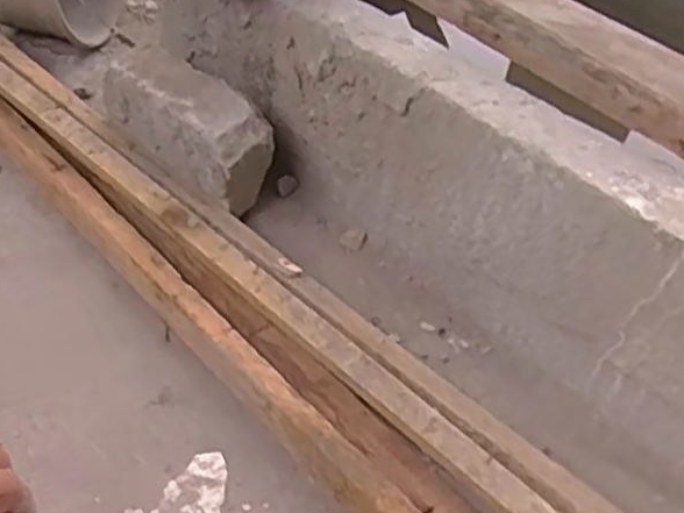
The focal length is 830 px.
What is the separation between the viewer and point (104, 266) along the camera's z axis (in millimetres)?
1241

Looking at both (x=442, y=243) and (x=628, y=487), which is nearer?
(x=628, y=487)

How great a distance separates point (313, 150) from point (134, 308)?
36.5cm

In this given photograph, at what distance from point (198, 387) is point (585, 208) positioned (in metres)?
0.517

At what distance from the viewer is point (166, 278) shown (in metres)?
1.094

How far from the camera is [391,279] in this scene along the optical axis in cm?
122.2

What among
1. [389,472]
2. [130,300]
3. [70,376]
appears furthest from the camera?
[130,300]

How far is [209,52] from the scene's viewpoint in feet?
4.512

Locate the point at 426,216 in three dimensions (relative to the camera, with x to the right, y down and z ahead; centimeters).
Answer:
(11.3, -5.4, 115.6)

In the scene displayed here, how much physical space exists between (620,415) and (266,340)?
0.437 metres

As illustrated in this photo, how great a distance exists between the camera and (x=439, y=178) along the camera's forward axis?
43.49 inches

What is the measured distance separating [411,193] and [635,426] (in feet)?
1.303

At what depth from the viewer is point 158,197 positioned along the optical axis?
45.88 inches

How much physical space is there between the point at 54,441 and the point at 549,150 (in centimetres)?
67.2

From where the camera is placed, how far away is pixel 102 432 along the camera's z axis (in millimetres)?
987

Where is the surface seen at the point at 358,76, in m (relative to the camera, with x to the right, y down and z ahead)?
(0.022, -0.239, 1.108)

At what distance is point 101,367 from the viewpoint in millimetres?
1091

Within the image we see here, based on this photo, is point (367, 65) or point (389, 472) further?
point (367, 65)

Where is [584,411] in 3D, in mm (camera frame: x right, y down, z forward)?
(301, 193, 1096)

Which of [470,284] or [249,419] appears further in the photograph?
[470,284]

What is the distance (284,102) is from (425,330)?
1.337 ft

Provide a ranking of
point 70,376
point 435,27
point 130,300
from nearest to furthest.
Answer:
point 70,376 → point 130,300 → point 435,27

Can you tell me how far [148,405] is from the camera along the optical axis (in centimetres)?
101.8
